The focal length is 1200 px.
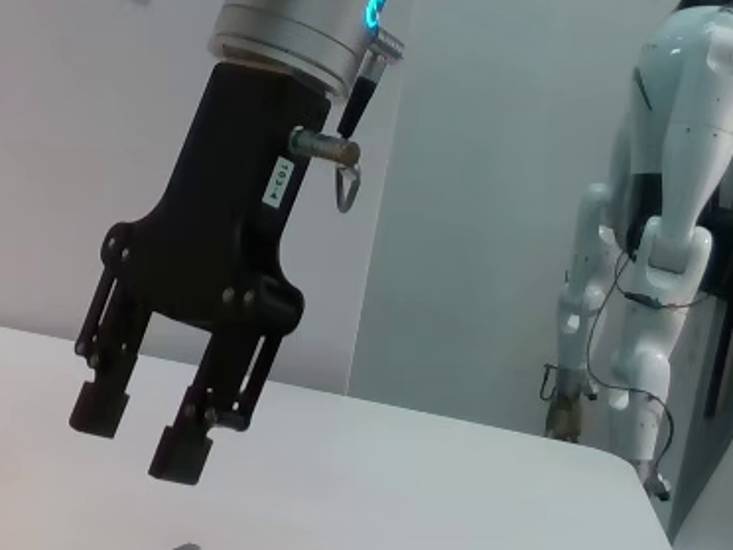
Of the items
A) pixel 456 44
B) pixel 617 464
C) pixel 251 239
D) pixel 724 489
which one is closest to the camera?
pixel 251 239

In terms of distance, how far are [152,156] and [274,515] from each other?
1.131 feet

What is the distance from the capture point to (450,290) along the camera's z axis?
109.92 inches

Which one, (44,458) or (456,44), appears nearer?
(44,458)

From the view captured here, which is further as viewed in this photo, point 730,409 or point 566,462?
point 730,409

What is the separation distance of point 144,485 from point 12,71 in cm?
37.9

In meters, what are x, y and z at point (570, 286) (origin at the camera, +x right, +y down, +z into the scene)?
(0.408, 0.022, 2.455)

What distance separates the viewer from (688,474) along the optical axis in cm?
209.1

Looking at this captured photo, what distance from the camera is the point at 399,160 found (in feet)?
8.97

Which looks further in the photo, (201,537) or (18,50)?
(18,50)

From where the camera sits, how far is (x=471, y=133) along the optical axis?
8.965ft

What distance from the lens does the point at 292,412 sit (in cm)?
78.5

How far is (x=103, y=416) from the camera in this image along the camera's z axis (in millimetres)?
439

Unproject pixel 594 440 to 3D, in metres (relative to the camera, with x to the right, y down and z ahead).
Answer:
(0.457, 0.333, 2.500)

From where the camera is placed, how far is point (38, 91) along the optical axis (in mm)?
853

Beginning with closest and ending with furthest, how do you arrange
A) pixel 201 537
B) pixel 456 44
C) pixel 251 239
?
pixel 251 239, pixel 201 537, pixel 456 44

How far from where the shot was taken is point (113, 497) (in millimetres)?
587

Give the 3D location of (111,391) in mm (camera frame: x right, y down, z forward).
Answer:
(-93, 43, 436)

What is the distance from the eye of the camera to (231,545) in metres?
0.56

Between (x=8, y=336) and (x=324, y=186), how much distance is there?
0.25 metres

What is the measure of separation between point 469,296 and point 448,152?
33.7cm

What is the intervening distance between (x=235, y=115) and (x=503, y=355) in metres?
2.46

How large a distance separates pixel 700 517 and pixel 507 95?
3.499 ft
